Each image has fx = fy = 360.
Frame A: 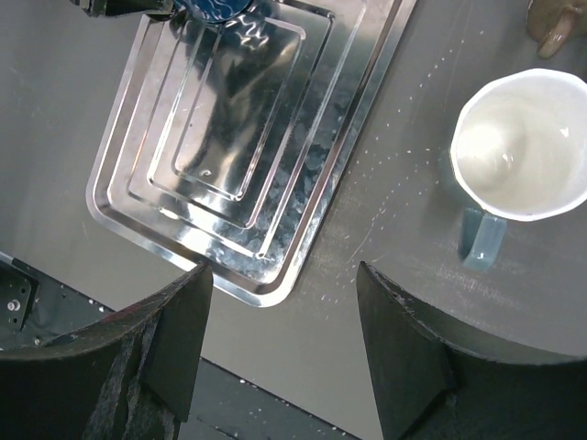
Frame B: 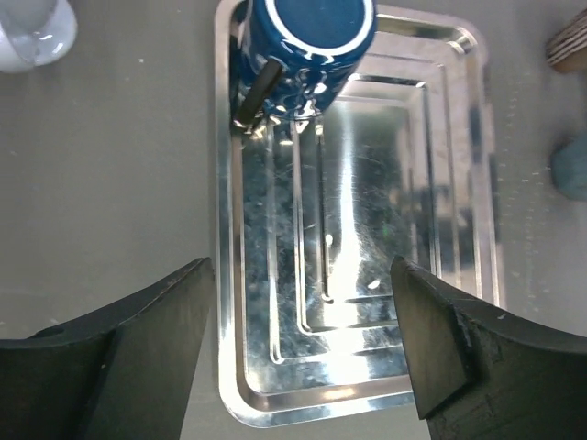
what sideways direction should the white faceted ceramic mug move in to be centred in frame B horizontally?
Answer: right
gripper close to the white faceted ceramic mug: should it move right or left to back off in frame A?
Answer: left
